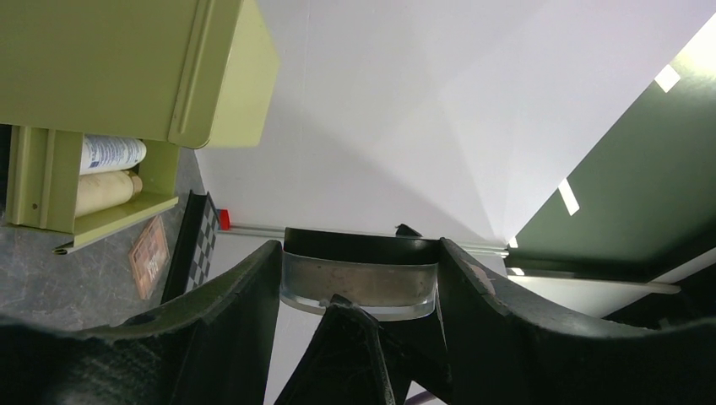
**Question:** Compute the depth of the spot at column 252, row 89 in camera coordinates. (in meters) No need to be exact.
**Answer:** Approx. 0.41 meters.

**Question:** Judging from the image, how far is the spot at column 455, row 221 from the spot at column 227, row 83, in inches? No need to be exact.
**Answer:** Approx. 35 inches.

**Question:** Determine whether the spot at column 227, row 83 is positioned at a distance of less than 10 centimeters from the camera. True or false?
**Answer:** False.

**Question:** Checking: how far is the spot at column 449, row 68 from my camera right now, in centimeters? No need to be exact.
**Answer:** Approx. 70 centimeters.

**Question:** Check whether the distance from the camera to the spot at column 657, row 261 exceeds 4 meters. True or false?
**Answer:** False.

